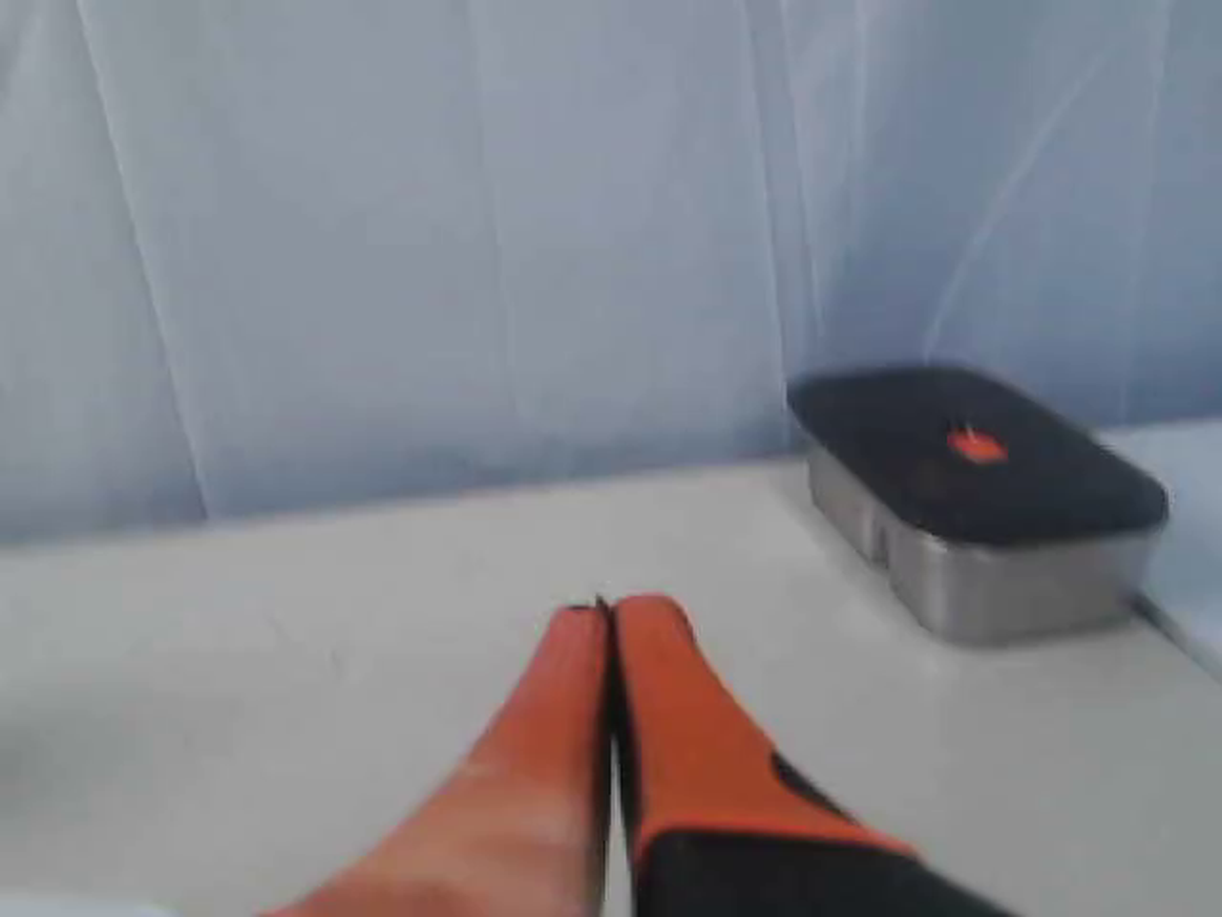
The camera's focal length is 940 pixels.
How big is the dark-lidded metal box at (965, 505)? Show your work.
True span ≈ 25.2 cm
Opposite edges: (786, 396), (1129, 605)
Span in pixels = √((1129 − 786)² + (605 − 396)²) = 402 px
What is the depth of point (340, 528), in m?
0.687
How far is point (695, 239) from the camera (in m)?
0.711
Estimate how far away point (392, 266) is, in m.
0.693
